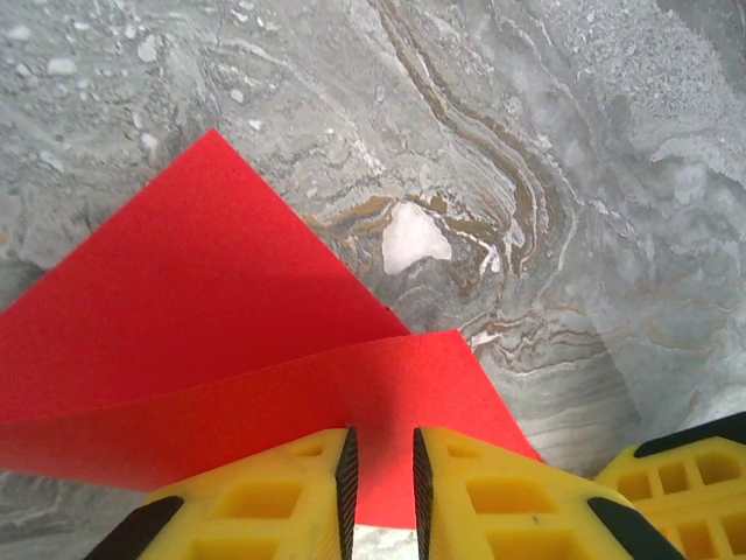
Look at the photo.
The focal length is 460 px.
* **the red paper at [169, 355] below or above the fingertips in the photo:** above
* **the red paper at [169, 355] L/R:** left
